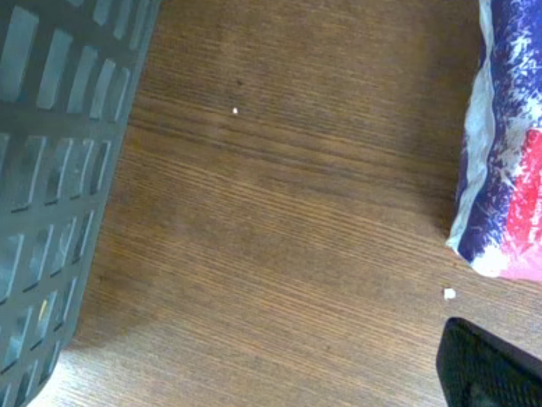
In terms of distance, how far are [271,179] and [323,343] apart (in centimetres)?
9.8

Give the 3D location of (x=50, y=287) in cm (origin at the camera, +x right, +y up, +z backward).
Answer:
(-10.2, -3.9, -20.1)

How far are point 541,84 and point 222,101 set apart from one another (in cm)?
15.4

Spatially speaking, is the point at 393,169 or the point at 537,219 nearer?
the point at 537,219

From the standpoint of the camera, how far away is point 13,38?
0.12 meters

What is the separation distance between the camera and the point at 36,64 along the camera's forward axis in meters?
0.14

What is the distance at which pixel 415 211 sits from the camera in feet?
0.84

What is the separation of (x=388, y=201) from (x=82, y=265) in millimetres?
177

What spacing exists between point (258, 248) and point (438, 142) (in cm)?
11.4

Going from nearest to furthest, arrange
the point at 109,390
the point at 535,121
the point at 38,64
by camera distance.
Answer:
the point at 38,64
the point at 535,121
the point at 109,390

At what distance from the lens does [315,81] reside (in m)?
0.26

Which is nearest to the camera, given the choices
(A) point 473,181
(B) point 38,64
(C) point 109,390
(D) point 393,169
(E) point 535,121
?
(B) point 38,64

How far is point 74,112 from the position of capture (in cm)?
17.5

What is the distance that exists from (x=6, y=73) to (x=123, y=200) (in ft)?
0.51

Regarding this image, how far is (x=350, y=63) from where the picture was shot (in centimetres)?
25.4

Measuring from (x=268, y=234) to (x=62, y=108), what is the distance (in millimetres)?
139

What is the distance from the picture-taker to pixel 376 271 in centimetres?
26.0

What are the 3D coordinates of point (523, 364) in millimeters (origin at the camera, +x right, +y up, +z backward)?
(41, -26, -80)

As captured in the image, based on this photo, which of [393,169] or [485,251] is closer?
[485,251]

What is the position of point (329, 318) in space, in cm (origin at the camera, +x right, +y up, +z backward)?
(3.2, -6.5, -26.4)

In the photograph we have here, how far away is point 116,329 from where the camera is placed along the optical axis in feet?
0.91

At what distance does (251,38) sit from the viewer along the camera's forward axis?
0.849 feet

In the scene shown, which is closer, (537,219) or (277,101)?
(537,219)
